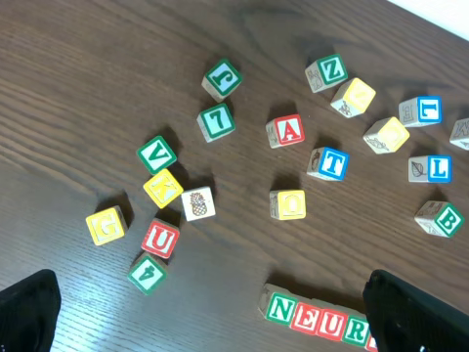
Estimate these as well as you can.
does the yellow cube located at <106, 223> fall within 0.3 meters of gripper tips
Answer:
yes
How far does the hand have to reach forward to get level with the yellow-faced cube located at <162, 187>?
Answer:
The axial distance from the jaws to the yellow-faced cube located at <162, 187> is 21.2 centimeters.
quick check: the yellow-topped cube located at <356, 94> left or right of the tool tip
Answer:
Relative to my fingers, the yellow-topped cube located at <356, 94> is on my right.
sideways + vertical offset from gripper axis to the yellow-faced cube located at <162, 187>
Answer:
The alignment correction needed for the yellow-faced cube located at <162, 187> in the end effector's frame is 4.7 centimeters to the left and 7.8 centimeters down.
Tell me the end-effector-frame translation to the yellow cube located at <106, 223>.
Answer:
The hand-frame displacement from the fingertips to the yellow cube located at <106, 223> is 10.2 centimeters to the left, 10.7 centimeters down and 18.9 centimeters forward.
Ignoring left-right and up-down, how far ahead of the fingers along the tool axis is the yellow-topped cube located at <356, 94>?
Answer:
Along the tool axis, the yellow-topped cube located at <356, 94> sits beyond the tool tip by 28.4 centimeters.
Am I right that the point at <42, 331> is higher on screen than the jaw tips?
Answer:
No.
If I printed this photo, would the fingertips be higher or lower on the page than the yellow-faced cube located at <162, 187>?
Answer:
The fingertips are lower in the photo.
